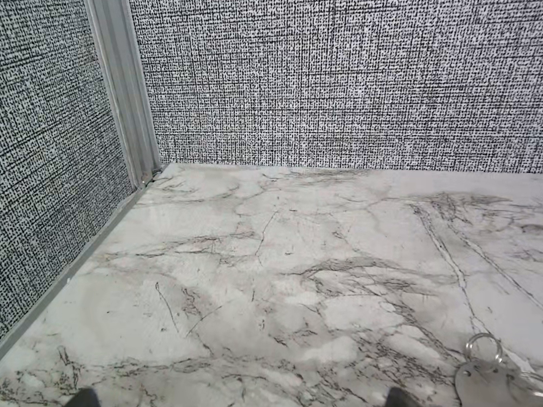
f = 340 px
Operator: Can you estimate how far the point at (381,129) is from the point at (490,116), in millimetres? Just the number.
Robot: 129
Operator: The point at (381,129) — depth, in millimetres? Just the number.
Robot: 492
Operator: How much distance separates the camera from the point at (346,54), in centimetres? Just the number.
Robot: 45.5
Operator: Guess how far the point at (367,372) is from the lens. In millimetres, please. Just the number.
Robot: 232
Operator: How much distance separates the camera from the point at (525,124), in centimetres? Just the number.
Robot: 46.8
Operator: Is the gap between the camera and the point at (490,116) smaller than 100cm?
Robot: yes
